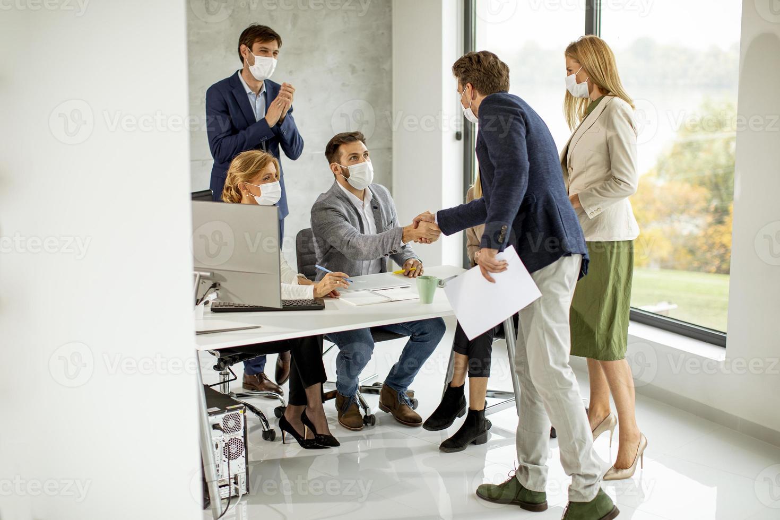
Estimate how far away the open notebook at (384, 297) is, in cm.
282.4
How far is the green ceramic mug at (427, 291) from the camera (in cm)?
270.7
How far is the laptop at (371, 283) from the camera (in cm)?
307.5
